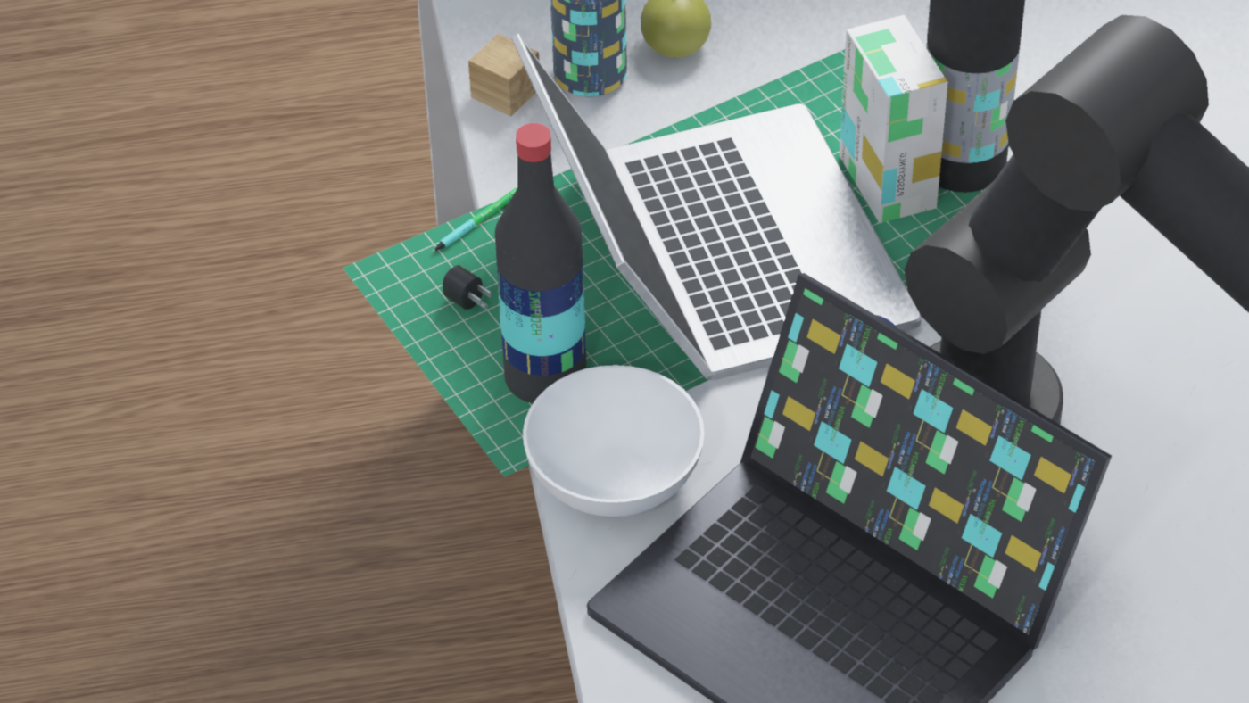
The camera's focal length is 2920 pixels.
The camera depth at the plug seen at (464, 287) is two hundred seventy-two centimetres.
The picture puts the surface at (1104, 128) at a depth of two hundred twenty-two centimetres.
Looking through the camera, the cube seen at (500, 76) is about two hundred eighty-nine centimetres away.
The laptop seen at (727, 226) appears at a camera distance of two hundred eighty centimetres.
